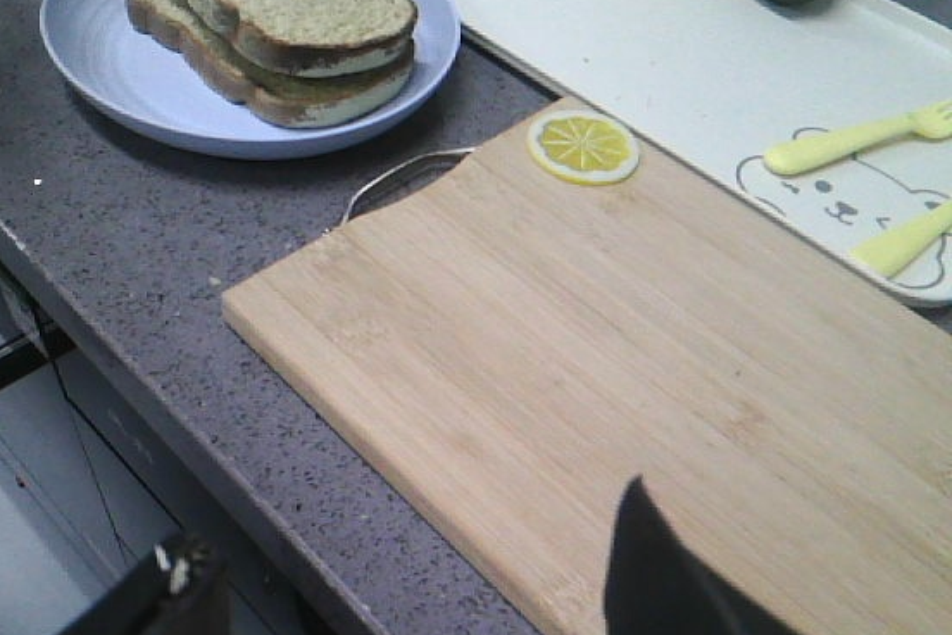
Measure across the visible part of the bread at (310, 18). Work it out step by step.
Physical size ≈ 10.8 cm
Endpoints: (202, 18), (414, 18)
Size in pixels = 414 - 202 = 212 px
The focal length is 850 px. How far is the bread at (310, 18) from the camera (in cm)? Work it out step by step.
Distance from the camera = focal length * physical size / size in pixels = 850 * 10.8 / 212 = 43.3 cm
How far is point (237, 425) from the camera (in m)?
0.339
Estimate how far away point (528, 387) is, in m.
0.344
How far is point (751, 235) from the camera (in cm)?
41.2
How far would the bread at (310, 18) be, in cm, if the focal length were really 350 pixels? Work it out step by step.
Distance from the camera = focal length * physical size / size in pixels = 350 * 10.8 / 212 = 17.8 cm
